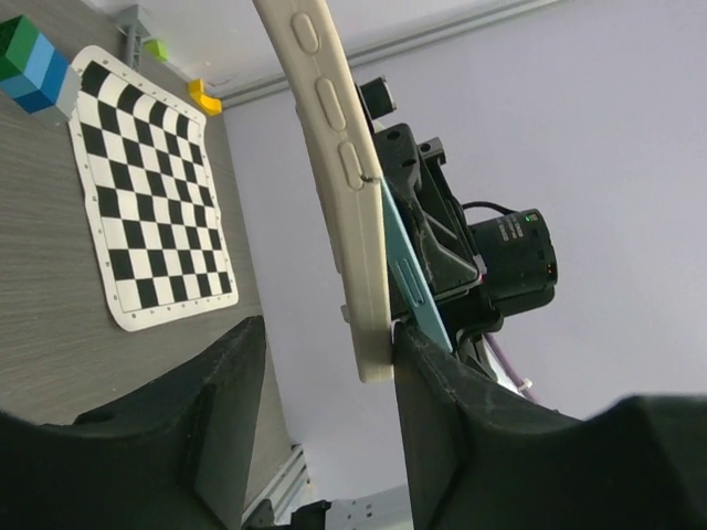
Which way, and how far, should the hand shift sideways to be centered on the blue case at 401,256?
2.5 centimetres to the right
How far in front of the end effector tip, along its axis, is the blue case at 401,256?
2.3 centimetres
